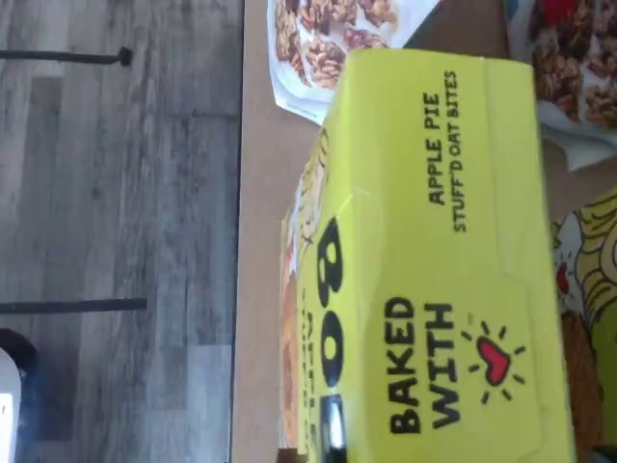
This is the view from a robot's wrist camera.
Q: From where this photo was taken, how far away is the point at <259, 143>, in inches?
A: 11.8 inches.
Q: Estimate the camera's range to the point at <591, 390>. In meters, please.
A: 0.207 meters.
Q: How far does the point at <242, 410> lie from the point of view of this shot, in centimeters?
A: 26.3 centimeters.
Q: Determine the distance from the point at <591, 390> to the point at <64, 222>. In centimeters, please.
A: 95.9 centimeters.
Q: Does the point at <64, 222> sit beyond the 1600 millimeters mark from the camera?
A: Nope.
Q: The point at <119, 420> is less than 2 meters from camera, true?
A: Yep.
